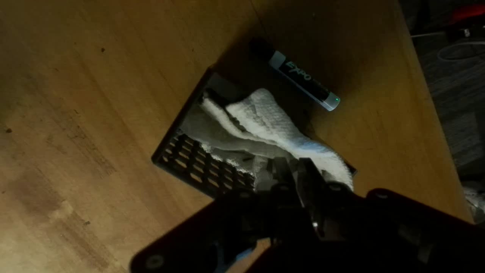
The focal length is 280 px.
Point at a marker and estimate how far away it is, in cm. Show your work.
Location: (268, 54)
Edges: (251, 40), (336, 106)
Apparent size = √((336 - 251)² + (106 - 40)²) = 108 px
Physical size ≈ 12.0 cm
Depth = focal length · physical size / apparent size = 280 · 12.0 / 108 = 31.1 cm
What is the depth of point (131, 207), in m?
0.35
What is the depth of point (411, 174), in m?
0.37
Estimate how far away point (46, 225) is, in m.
0.35
